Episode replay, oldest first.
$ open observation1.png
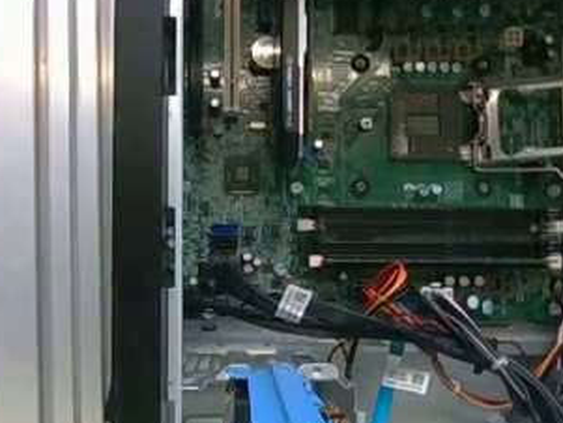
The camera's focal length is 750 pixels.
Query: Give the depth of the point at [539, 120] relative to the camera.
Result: 46.4 centimetres
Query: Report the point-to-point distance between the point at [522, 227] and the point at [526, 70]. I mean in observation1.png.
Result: 9.6 centimetres
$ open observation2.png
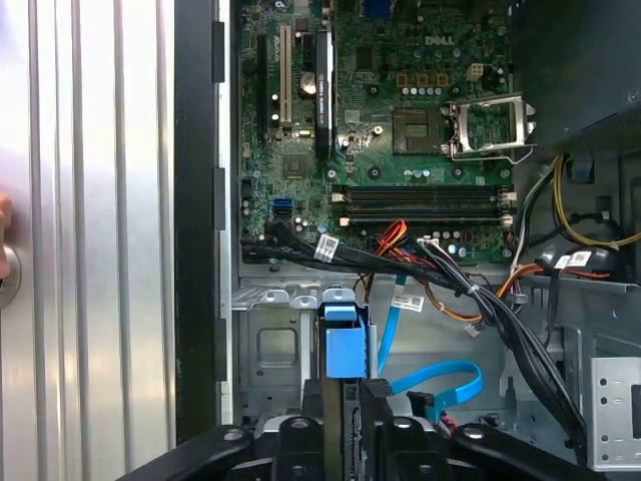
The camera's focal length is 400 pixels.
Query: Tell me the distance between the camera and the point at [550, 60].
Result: 31.1 centimetres
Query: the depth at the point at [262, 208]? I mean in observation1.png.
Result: 44.8 centimetres
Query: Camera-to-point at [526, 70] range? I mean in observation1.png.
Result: 46.6 centimetres
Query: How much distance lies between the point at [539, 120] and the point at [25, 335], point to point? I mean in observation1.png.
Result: 34.1 centimetres
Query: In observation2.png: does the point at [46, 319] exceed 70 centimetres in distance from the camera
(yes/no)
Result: No
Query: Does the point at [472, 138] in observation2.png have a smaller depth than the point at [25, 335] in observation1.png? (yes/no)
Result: Yes
